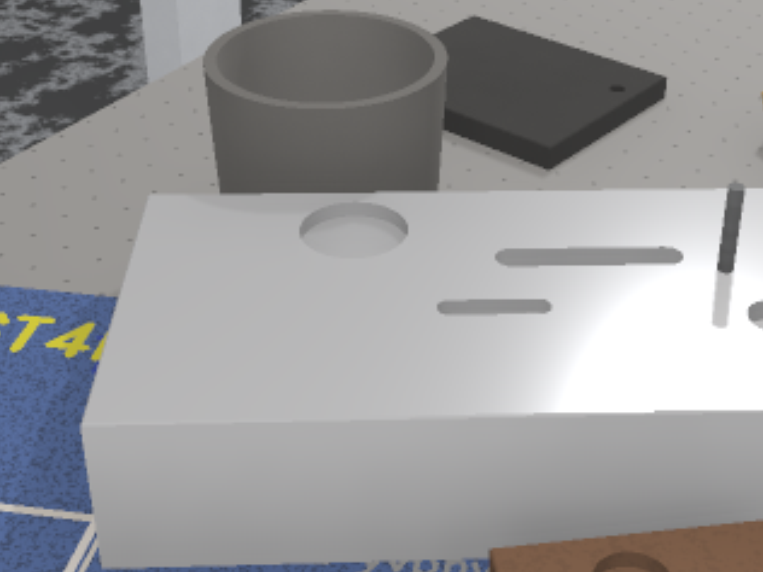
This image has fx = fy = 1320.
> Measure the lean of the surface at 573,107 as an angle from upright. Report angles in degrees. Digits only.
90
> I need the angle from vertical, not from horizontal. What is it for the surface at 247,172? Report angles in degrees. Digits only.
3
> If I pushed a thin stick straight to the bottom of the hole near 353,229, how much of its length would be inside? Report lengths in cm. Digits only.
0.4
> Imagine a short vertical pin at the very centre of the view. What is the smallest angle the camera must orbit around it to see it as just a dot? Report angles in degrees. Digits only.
56
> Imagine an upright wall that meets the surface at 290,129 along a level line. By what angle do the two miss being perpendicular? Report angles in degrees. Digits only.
88
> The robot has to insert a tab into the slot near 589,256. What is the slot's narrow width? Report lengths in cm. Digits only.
0.8
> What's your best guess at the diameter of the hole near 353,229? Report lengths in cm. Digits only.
2.8
